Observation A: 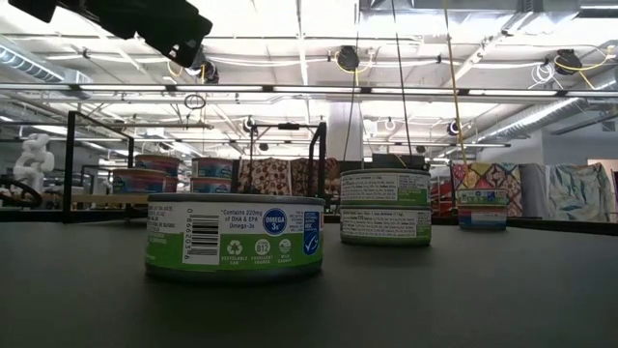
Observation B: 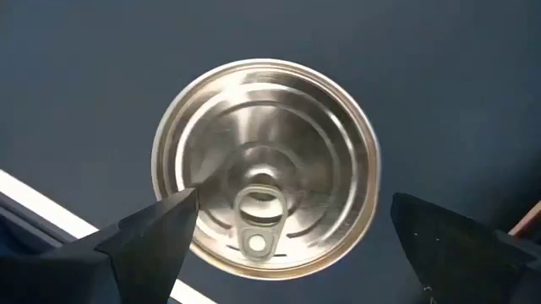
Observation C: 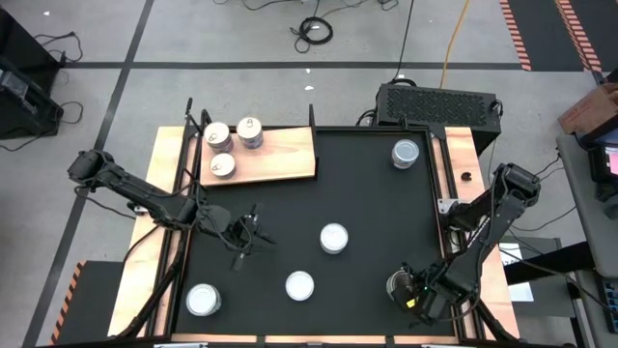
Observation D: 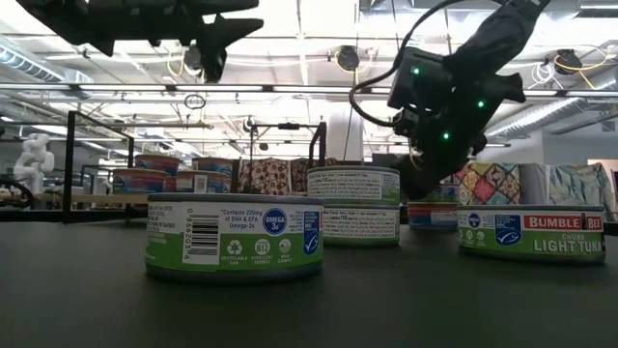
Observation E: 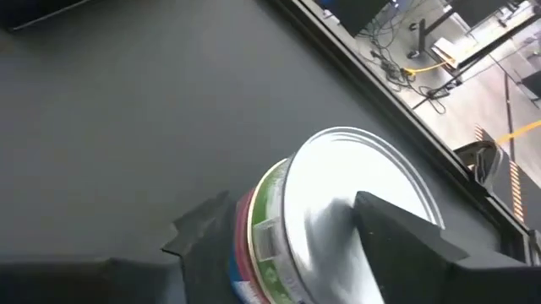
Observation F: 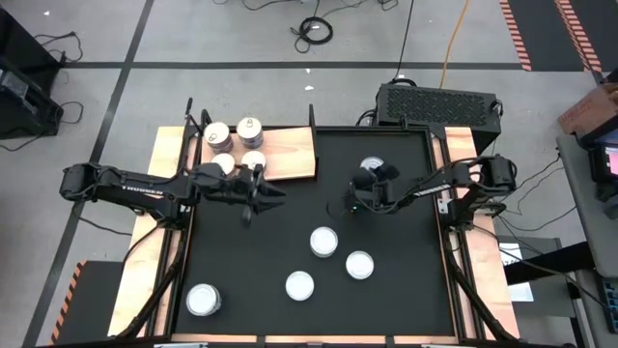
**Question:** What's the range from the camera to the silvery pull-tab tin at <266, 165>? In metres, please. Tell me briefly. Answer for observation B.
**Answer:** 0.103 metres.

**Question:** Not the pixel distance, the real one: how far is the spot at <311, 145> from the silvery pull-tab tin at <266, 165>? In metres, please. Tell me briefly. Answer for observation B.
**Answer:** Estimated: 0.018 metres.

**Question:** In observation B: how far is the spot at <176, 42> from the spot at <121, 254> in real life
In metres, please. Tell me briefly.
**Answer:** 0.143 metres or so.

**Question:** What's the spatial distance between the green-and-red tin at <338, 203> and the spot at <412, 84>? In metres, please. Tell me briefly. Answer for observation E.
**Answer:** Estimated: 2.684 metres.

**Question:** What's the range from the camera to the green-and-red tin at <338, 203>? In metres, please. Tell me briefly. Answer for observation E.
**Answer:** About 0.104 metres.

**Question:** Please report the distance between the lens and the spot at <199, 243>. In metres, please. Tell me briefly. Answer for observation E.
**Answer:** Maybe 0.064 metres.

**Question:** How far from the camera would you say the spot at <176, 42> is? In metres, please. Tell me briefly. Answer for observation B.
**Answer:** About 0.168 metres.

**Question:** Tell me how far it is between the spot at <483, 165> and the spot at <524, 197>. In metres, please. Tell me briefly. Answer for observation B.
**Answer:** 0.031 metres

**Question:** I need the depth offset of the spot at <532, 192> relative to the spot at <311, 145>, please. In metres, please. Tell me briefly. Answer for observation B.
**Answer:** About 0.059 metres further away.

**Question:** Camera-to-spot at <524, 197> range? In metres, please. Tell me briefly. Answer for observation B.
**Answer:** Around 0.160 metres.

